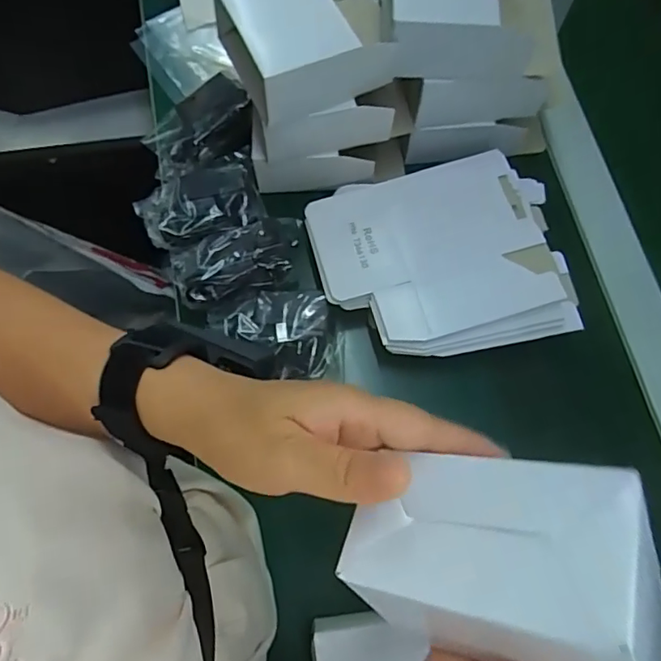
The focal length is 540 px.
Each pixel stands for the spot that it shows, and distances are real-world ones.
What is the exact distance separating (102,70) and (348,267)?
0.853 m

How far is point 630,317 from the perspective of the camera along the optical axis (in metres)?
0.575

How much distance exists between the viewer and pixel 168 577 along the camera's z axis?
0.267 meters

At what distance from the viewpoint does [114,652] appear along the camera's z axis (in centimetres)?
20.1

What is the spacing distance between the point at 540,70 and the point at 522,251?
0.151 metres

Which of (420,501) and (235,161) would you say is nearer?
(420,501)

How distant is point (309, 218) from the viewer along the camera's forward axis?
50.7cm

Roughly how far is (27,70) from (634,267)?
1.094 meters

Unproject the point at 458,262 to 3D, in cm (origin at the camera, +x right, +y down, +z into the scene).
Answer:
(11.2, -6.0, 47.5)

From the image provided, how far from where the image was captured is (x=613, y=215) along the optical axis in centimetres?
55.2

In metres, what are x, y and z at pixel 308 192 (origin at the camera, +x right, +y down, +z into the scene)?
(-0.023, -0.141, 0.555)

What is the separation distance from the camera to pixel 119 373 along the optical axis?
25.2 centimetres

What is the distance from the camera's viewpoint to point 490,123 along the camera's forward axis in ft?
1.681

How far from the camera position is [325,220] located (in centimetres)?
50.3

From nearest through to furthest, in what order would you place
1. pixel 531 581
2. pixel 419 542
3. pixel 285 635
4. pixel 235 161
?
pixel 531 581, pixel 419 542, pixel 285 635, pixel 235 161

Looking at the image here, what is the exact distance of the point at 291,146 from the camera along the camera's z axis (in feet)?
1.564

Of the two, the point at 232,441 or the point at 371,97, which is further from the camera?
the point at 371,97

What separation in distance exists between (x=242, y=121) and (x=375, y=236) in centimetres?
18.4

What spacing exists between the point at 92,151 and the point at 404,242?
0.449m

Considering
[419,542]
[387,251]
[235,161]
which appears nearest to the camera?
[419,542]

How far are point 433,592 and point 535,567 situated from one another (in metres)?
0.036

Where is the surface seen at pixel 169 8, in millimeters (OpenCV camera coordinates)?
(-184, -369, 622)

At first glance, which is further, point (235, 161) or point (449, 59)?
point (235, 161)
